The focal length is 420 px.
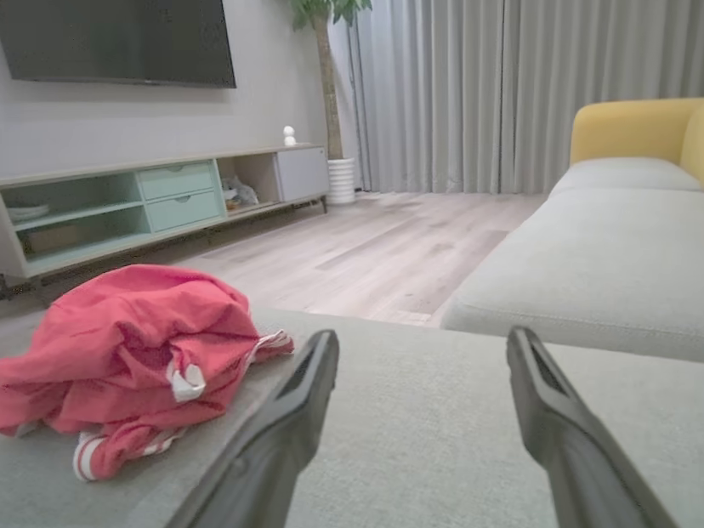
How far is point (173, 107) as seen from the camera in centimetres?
259.3

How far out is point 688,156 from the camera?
1.866m

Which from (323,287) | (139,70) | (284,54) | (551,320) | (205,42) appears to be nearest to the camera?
(551,320)

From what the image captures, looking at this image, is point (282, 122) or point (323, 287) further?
point (282, 122)

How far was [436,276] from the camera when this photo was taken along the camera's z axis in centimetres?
170.5

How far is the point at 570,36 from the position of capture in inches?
119.32

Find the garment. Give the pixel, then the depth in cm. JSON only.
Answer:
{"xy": [127, 350], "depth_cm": 28.5}

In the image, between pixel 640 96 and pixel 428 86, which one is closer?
pixel 640 96

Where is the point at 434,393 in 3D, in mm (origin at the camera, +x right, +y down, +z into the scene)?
(66, 103, 321)

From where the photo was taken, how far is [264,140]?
3199 mm

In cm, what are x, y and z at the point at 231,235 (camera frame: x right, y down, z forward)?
(-75.2, -17.5, 284.4)

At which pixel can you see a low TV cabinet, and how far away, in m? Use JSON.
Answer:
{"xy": [127, 207], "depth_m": 2.094}

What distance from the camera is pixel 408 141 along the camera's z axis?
3.938 m

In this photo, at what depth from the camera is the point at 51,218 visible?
74.81 inches

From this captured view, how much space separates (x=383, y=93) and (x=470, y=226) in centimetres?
196.4

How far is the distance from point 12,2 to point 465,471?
2426 mm

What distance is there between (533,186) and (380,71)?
1.696 m

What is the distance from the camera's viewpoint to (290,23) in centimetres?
336.5

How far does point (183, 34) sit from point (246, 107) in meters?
0.586
